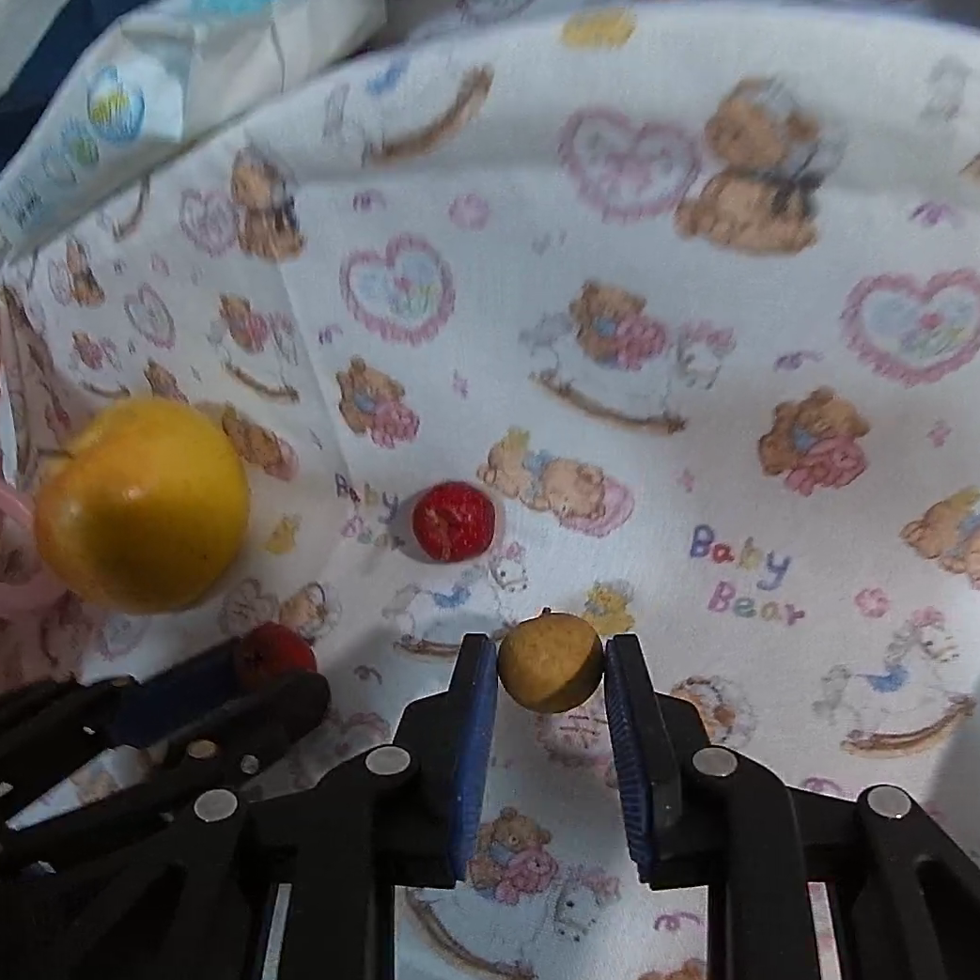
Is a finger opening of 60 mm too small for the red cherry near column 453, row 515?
No.
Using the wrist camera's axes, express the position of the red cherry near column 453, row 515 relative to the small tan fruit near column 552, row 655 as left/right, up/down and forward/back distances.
Left: 30 mm / up: 29 mm / forward: 51 mm.
